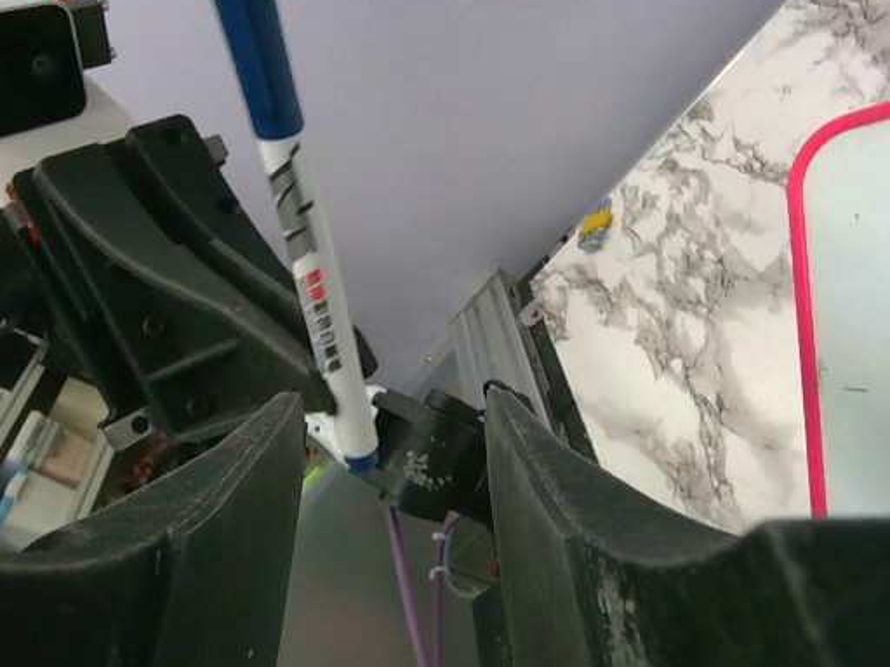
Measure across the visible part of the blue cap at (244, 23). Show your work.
True span ≈ 1.0 cm
Edge pixels: (224, 30), (277, 14)
Span in pixels = √((277 − 224)² + (30 − 14)²) = 55 px
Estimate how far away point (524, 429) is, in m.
0.12
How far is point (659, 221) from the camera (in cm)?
58.0
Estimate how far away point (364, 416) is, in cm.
18.2
